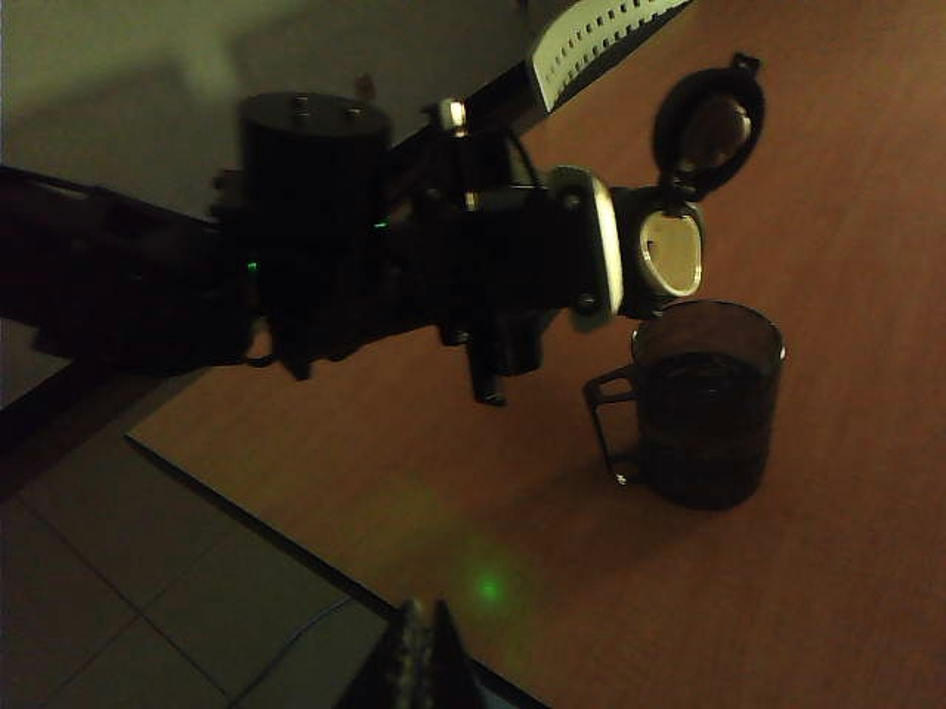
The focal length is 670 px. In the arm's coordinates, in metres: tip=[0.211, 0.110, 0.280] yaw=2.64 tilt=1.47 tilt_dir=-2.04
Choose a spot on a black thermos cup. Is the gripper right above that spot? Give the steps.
Black thermos cup: pixel (670, 253)
Where the gripper would land: below the picture
Error right in the picture ~ 0.078 m
Error up in the picture ~ 0.256 m
Picture right, in the arm's axes = (cos(yaw), sin(yaw)) = (cos(2.64), sin(2.64)) = (-0.877, 0.481)
Picture up, in the arm's axes = (-sin(yaw), cos(yaw)) = (-0.481, -0.877)
Move = error right * picture right + error up * picture up = 0.078 * (-0.877, 0.481) + 0.256 * (-0.481, -0.877) = (-0.192, -0.187) m
Goal = tip + move = (0.211, 0.110) + (-0.192, -0.187) = (0.019, -0.077) m
Length of the move = sqrt((-0.192)**2 + (-0.187)**2) = 0.268 m
Lined up (within 0.02 m)? 0.268 >= 0.02, so no
